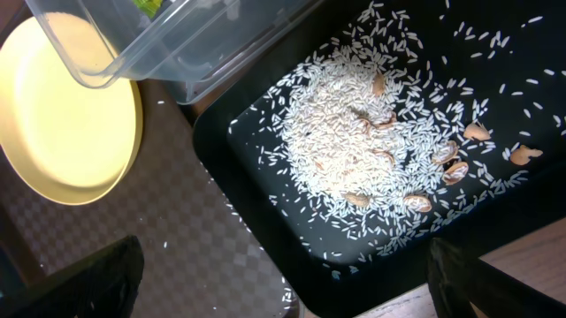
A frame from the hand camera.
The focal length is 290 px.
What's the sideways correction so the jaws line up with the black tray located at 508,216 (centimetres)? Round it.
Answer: Looks like 15 centimetres to the right.
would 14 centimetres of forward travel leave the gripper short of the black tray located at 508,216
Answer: no
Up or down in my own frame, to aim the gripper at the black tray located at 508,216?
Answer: It's down in the gripper's frame.
